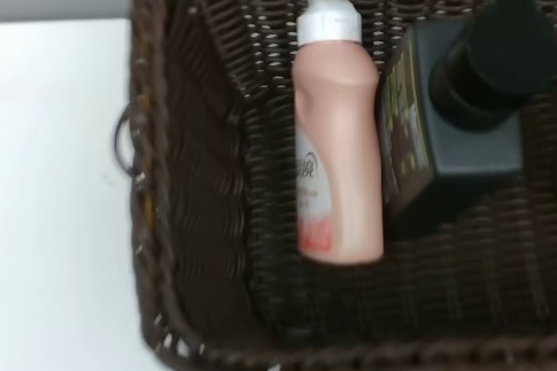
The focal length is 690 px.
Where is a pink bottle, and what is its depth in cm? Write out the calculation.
Location: (335, 134)
Edges: (296, 132), (375, 129)
Apparent size = sqrt((375 - 296)^2 + (132 - 129)^2) = 79 px
True size: about 3.3 cm
Distance = focal length * true size / apparent size = 690 * 3.3 / 79 = 28.8 cm
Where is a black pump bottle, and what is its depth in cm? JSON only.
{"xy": [457, 101], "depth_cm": 22.8}
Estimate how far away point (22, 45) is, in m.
0.364
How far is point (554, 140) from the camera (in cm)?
35.5
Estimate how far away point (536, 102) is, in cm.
35.9
